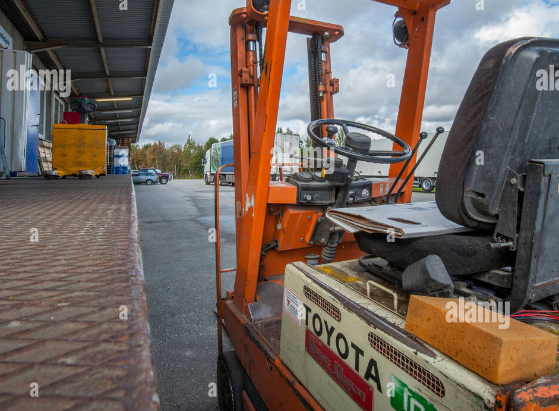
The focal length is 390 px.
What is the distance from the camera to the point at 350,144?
2.48m

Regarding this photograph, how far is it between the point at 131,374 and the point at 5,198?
3.86 metres

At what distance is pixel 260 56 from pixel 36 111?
10.2 m

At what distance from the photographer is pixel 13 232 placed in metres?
1.91

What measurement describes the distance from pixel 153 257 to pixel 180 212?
7.26 m

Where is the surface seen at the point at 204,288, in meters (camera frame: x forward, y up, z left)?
(5.93, -1.21, 1.09)

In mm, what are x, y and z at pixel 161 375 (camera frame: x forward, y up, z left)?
(3552, -1463, 1017)

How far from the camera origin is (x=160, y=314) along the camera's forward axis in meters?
4.96

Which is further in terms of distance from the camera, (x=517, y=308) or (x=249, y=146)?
(x=249, y=146)

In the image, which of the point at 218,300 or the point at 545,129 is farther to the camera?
the point at 218,300

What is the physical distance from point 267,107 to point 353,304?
1440 millimetres

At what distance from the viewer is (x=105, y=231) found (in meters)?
1.95

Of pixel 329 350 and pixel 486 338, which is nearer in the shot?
pixel 486 338

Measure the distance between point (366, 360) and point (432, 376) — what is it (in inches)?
13.5

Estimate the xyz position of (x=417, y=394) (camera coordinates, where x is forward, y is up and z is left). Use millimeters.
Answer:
(1218, -582, -429)

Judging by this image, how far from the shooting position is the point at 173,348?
4.05 m

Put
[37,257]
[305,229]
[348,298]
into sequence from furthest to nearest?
[305,229] → [348,298] → [37,257]

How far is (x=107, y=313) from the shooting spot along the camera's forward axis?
83 cm

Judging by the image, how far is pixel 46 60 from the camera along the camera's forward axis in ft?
53.8

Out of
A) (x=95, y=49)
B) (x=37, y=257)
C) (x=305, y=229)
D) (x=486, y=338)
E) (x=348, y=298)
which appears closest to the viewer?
(x=486, y=338)

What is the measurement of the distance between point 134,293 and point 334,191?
2.12 metres

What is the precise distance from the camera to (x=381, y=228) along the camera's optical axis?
1.66 m

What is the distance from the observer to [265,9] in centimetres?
286
